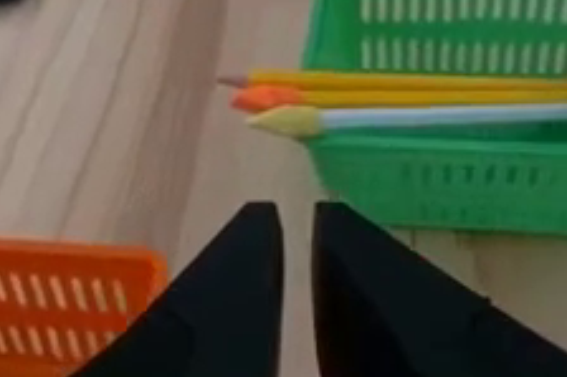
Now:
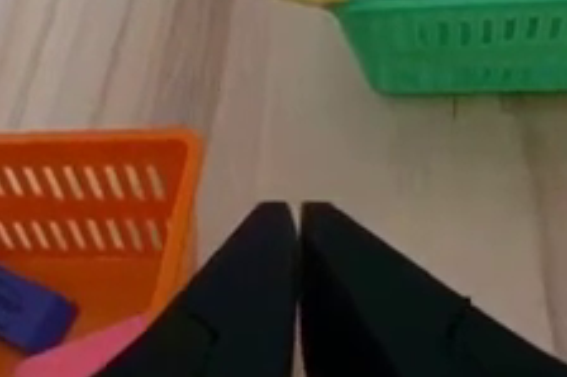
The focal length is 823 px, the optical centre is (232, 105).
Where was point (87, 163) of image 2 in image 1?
[52, 273]
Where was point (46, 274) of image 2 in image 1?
out of view
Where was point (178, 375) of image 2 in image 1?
on the gripper
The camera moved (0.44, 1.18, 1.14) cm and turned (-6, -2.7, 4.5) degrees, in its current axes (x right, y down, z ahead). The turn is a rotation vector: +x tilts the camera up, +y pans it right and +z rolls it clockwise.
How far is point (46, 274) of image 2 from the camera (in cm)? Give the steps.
Same point in image 1: out of view, so can't triangulate
Estimated depth: about 28.7 cm
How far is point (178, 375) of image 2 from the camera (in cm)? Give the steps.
Same point in image 1: it moves with the camera, so can't triangulate
Estimated depth: about 6.2 cm
